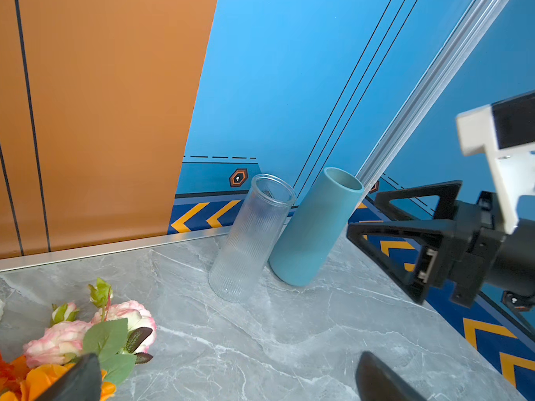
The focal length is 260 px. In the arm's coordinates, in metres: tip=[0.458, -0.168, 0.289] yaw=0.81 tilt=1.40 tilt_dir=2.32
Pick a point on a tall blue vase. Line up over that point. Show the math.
Tall blue vase: at (318, 221)
Where the gripper would land: below the image
Gap right in the image ≈ 0.202 m
Gap up in the image ≈ 0.303 m
Image right, in the arm's axes = (cos(yaw), sin(yaw)) = (cos(0.81), sin(0.81)) = (0.689, 0.724)
Image up, in the arm's axes = (-sin(yaw), cos(yaw)) = (-0.724, 0.689)
Move = gap right × image right + gap up × image up = 0.202 × (0.689, 0.724) + 0.303 × (-0.724, 0.689) = (-0.080, 0.355) m
Target = tip + move = (0.458, -0.168) + (-0.080, 0.355) = (0.378, 0.187) m
Length of the move = √((-0.080)² + 0.355²) = 0.364 m
Lined up before moving (within 0.02 m)? 0.364 ≥ 0.02, so no
